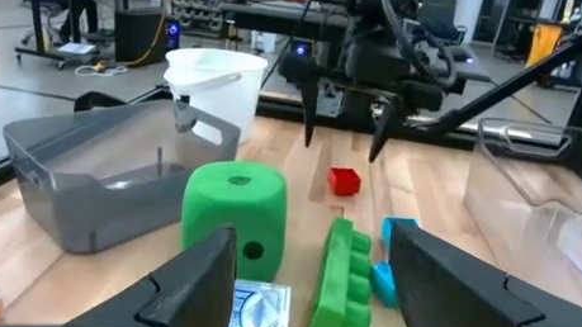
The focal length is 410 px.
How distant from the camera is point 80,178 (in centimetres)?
31.2

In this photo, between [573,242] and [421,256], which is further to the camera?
[573,242]

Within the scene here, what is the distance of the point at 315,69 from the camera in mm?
448

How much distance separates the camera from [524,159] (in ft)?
2.259

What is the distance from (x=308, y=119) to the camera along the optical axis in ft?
1.568

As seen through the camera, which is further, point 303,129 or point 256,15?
point 256,15

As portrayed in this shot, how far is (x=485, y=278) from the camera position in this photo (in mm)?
74

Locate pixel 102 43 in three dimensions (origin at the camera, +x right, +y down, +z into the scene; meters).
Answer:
(-2.021, -1.280, 4.330)

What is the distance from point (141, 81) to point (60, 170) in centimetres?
366.8

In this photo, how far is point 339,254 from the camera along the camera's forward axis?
0.332 m

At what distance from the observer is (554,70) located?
640 millimetres

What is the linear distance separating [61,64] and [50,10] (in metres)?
0.656

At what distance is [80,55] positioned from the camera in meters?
3.957

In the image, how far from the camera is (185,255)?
84mm

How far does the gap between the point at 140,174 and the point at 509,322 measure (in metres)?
0.470

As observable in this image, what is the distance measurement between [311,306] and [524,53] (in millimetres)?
4999

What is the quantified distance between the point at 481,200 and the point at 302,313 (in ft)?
0.866

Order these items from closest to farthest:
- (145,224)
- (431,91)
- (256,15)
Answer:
1. (145,224)
2. (431,91)
3. (256,15)

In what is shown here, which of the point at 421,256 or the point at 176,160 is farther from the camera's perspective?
the point at 176,160

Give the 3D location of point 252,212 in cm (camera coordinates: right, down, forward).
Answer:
(-2.8, 3.6, 30.0)

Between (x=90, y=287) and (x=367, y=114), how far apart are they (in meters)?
0.531

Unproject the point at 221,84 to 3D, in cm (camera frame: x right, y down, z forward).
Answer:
(-9.2, -10.3, 53.6)

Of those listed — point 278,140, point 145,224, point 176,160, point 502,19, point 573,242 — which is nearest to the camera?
point 573,242
